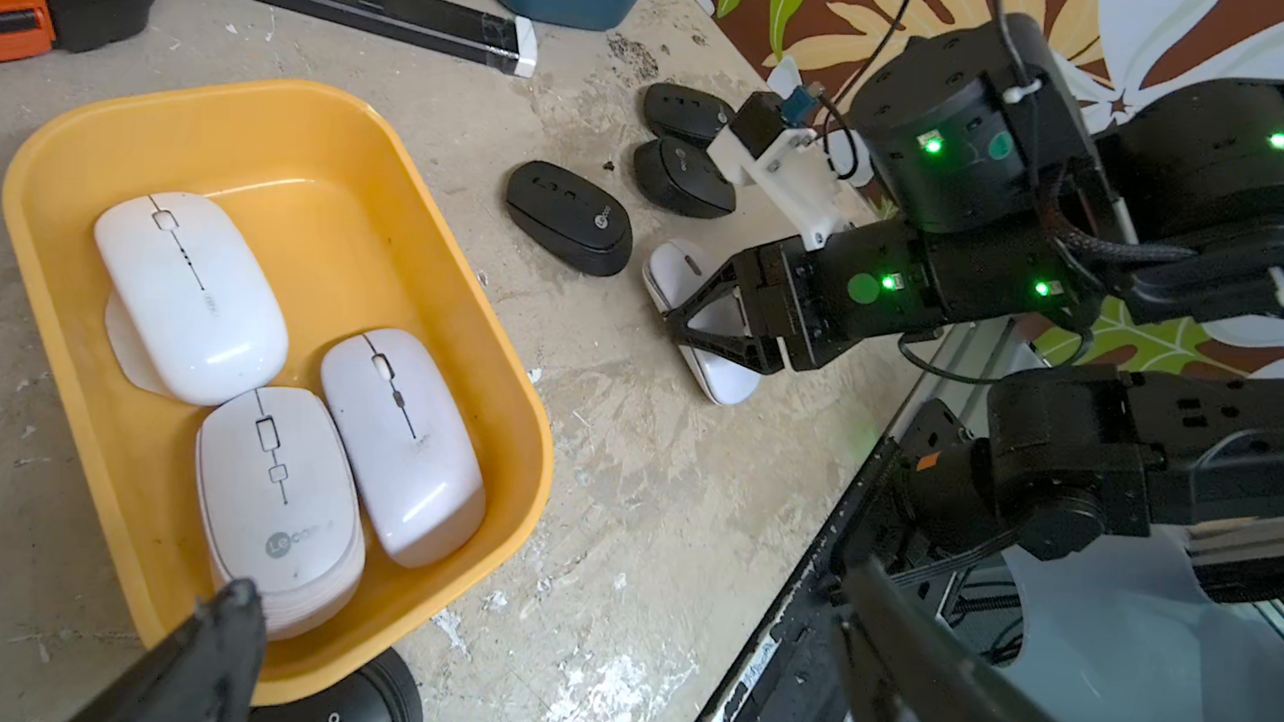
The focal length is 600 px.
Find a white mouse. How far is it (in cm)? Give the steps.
Location: (194, 321)
Endpoints: (140, 197), (227, 399)
Size in pixels = √((227 - 140)² + (399 - 197)²) = 220 px
Real size ≈ 10.6 cm
Depth = focal length · real size / size in pixels = 600 · 10.6 / 220 = 28.9 cm
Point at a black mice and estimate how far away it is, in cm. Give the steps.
Location: (680, 181)
Endpoints: (634, 157), (735, 200)
Size in pixels = √((735 - 634)² + (200 - 157)²) = 110 px
Real size ≈ 9.2 cm
Depth = focal length · real size / size in pixels = 600 · 9.2 / 110 = 50.2 cm
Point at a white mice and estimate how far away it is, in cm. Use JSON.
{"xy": [278, 495], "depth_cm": 24.9}
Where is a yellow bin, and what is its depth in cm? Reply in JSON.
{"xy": [283, 147], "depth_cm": 33.6}
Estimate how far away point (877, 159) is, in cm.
25.0
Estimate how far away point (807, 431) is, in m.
0.438
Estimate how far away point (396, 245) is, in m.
0.343
